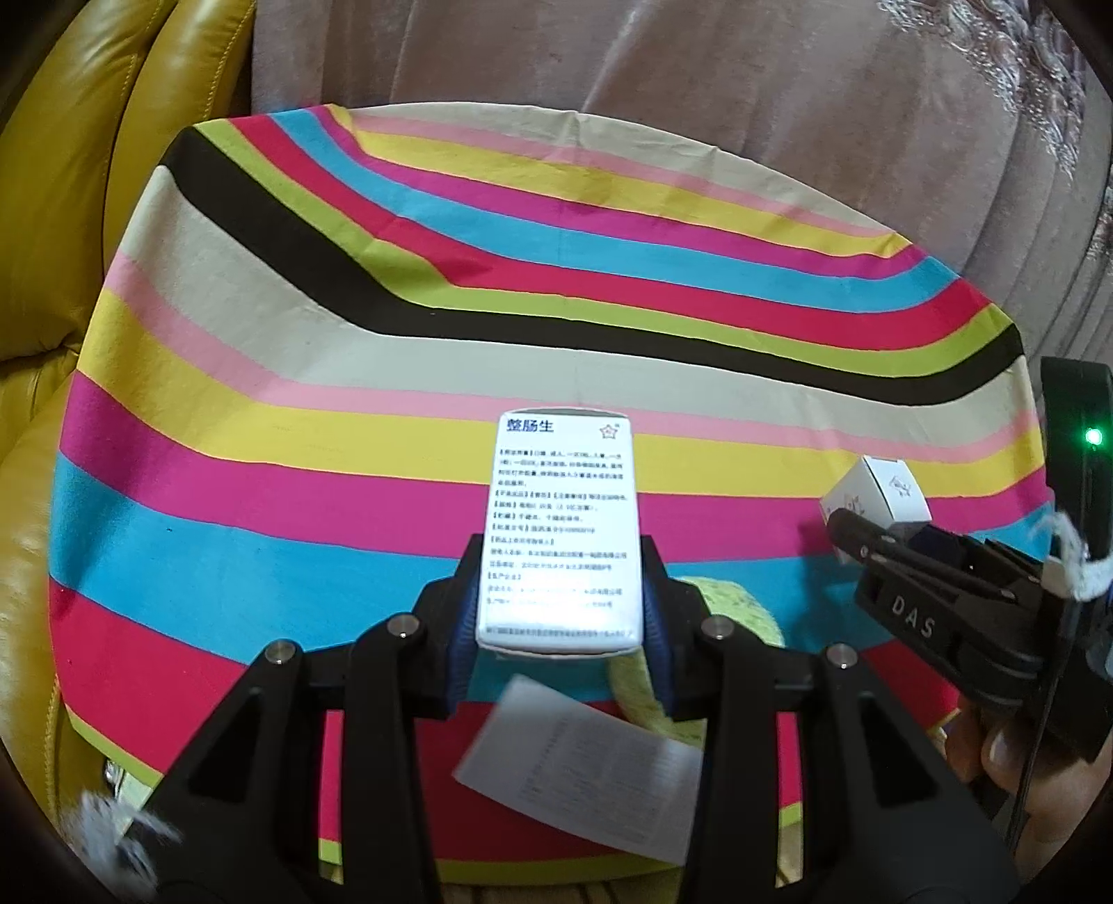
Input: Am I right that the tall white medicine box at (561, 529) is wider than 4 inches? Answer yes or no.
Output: No
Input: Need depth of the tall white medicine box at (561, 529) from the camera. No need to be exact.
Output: Looks like 4 inches.
